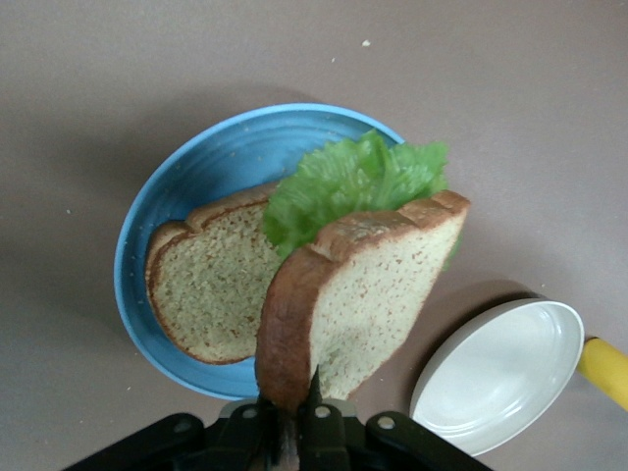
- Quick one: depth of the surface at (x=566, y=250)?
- I'd say 35.9 centimetres.
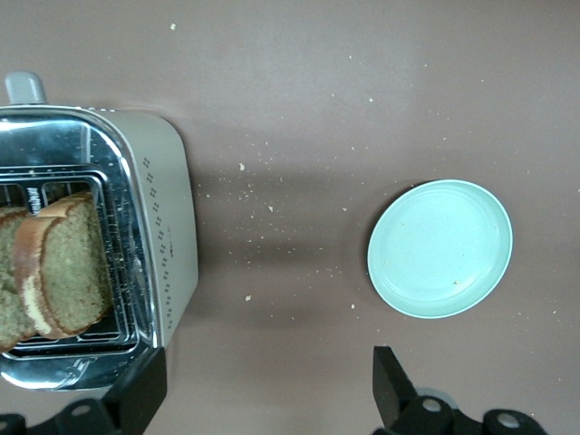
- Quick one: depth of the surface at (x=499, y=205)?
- I'd say 45.8 centimetres.
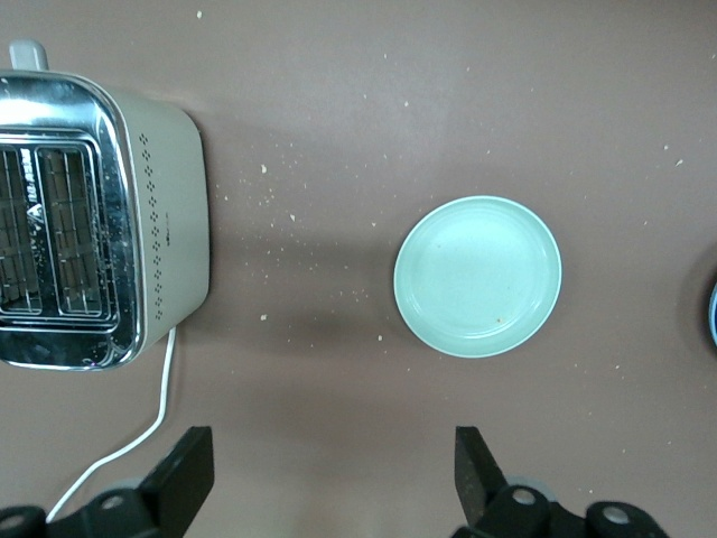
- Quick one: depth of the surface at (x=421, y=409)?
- I'd say 58.6 centimetres.
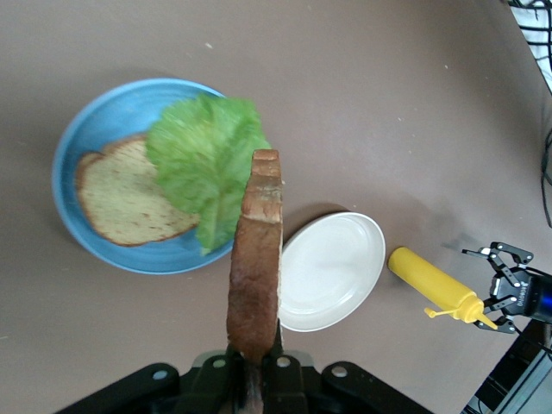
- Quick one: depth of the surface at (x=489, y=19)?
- I'd say 46.8 centimetres.
